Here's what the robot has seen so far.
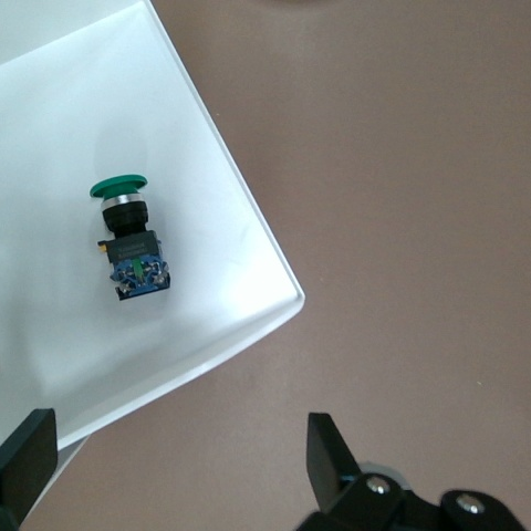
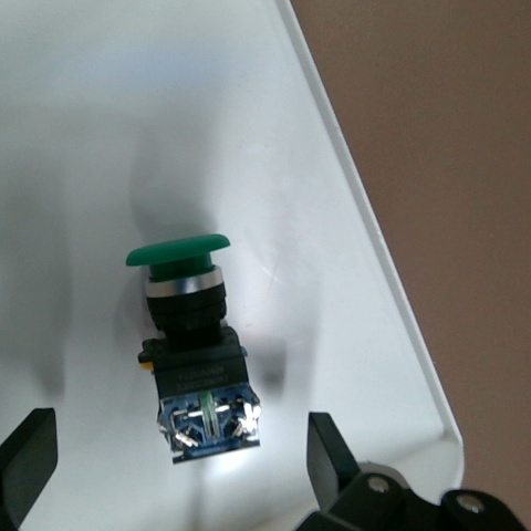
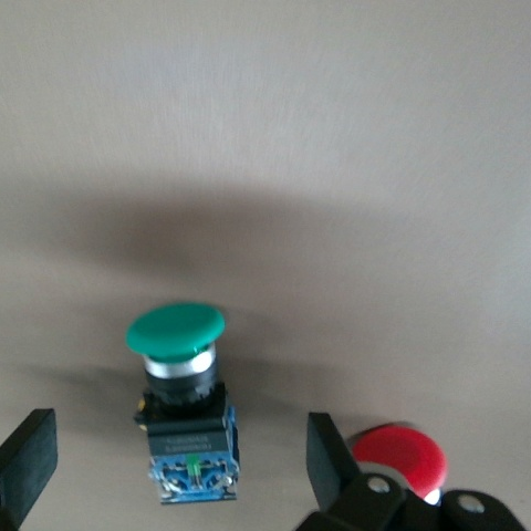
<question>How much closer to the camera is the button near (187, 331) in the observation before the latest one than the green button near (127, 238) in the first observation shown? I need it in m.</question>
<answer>0.120 m</answer>
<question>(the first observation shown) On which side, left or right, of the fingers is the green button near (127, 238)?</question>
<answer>left</answer>
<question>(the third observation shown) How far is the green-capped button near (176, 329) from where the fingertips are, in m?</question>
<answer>~0.036 m</answer>
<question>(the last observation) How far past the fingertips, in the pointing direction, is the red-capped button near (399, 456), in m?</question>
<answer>~0.012 m</answer>
